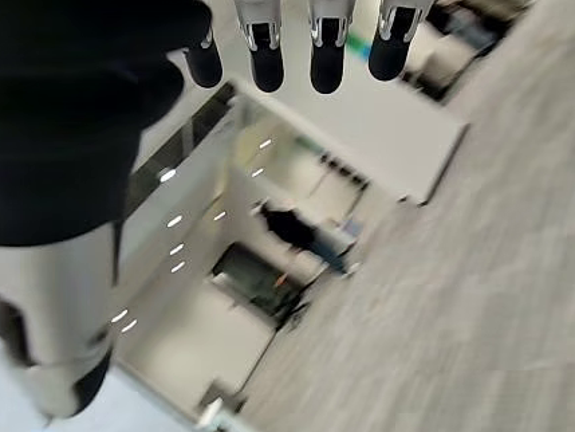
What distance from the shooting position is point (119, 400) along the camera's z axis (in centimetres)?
59.6

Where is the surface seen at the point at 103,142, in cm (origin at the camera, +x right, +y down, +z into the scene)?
(-3.6, -1.4, 8.2)

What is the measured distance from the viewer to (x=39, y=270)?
0.101 m

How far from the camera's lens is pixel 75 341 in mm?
131

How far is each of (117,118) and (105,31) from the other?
0.089ft

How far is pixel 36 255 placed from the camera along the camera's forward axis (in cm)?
9.7

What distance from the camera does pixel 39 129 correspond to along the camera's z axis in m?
0.070

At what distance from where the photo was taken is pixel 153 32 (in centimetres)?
6.1

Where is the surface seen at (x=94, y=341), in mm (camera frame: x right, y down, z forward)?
(-63, 40, 139)

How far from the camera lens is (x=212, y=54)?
16.1 cm

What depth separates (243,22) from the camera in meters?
0.148

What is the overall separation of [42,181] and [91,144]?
13mm

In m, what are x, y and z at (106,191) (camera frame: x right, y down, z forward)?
(-0.040, -0.006, 0.094)

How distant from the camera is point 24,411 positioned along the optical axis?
0.574m
